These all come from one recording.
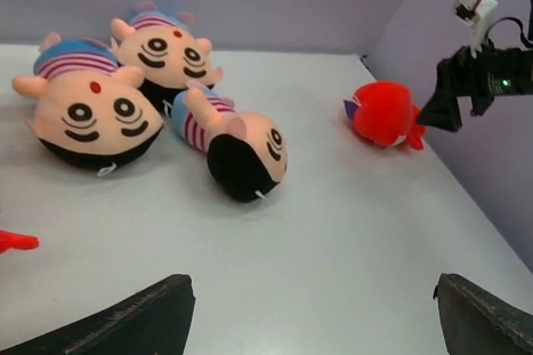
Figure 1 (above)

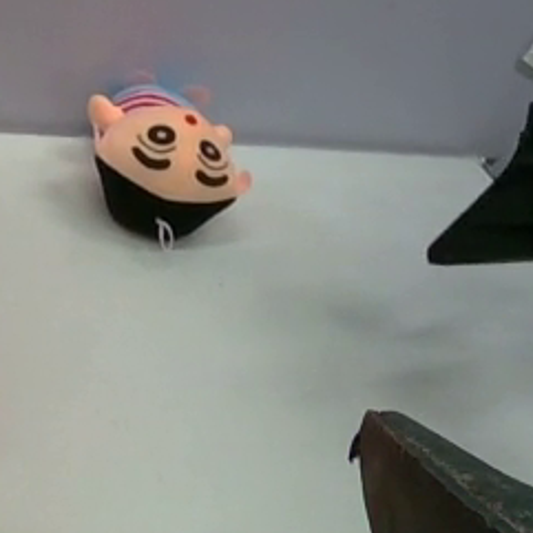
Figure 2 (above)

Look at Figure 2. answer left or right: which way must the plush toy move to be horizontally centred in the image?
right

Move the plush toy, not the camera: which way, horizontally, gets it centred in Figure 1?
right

